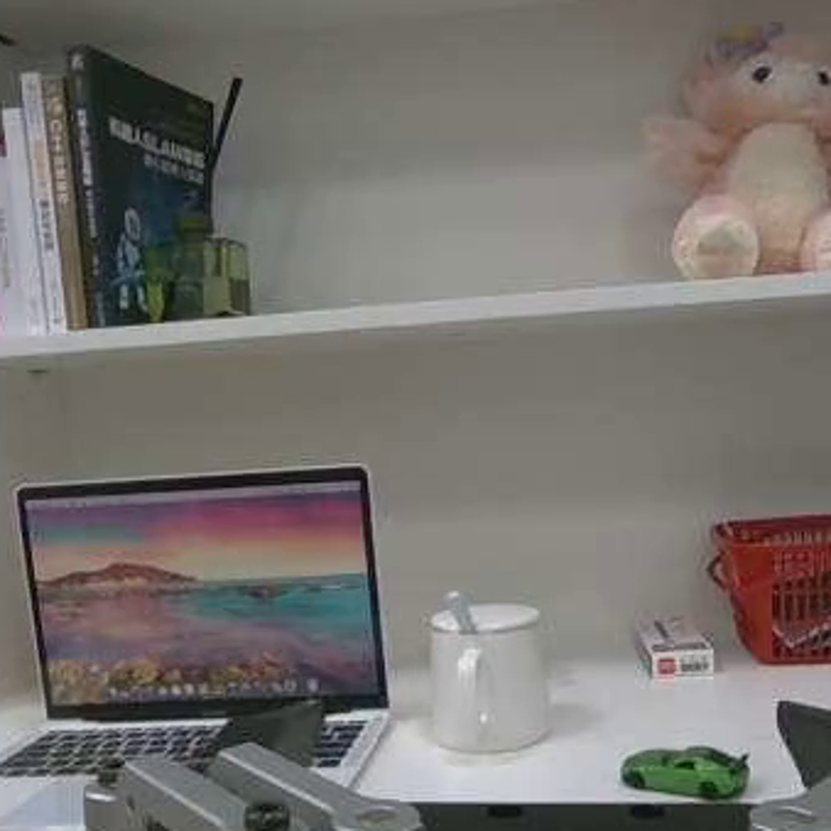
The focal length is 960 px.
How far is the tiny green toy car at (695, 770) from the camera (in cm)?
62.4
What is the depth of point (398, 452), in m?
1.062
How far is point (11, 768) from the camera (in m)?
0.725
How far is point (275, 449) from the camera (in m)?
1.073
